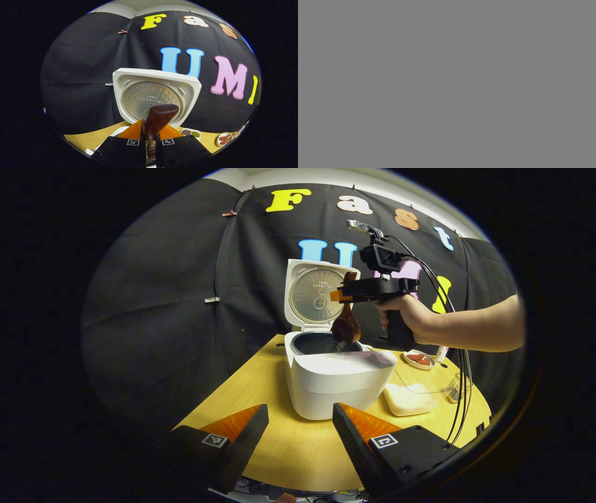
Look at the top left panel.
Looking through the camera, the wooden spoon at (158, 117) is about 0.066 m away.
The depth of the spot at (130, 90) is 0.209 m.
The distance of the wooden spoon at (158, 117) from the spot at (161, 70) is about 0.539 m.
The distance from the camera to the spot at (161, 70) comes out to 0.569 m.
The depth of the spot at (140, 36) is 0.584 m.
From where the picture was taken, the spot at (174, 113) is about 0.067 m away.
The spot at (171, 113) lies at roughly 0.066 m from the camera.
